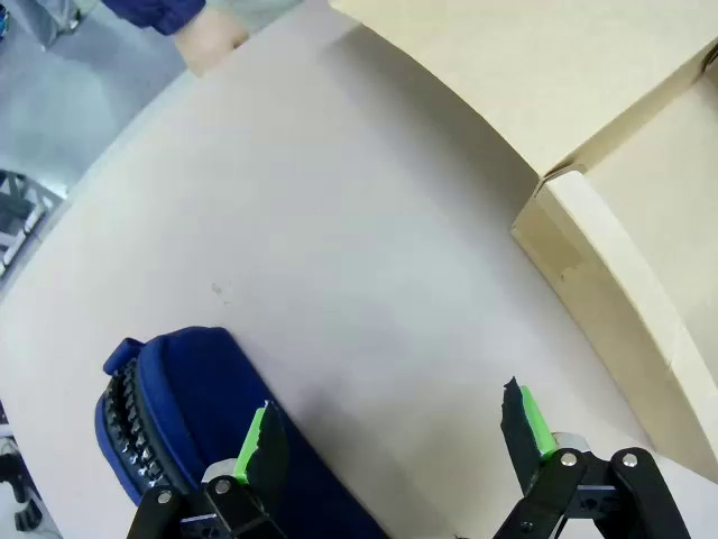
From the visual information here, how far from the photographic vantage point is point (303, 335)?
251mm

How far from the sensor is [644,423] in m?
0.199

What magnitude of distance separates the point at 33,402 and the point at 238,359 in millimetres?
250

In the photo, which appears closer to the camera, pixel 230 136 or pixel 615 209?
pixel 615 209

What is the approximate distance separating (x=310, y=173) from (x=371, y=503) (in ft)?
0.719

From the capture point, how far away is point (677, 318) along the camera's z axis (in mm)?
134

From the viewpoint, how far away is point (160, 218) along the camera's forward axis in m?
0.281

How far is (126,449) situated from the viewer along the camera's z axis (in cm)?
15.8

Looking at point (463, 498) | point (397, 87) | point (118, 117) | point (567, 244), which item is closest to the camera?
point (567, 244)

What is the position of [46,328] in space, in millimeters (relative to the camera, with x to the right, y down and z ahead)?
(-285, 48, 290)

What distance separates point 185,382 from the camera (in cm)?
18.2

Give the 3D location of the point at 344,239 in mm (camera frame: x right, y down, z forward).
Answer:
(-9, -23, 255)

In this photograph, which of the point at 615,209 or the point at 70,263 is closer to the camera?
the point at 615,209

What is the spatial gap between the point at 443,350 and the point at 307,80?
214 mm

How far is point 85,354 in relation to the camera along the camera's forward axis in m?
0.278

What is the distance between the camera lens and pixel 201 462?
15.5 centimetres

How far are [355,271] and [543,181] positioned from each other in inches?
5.12
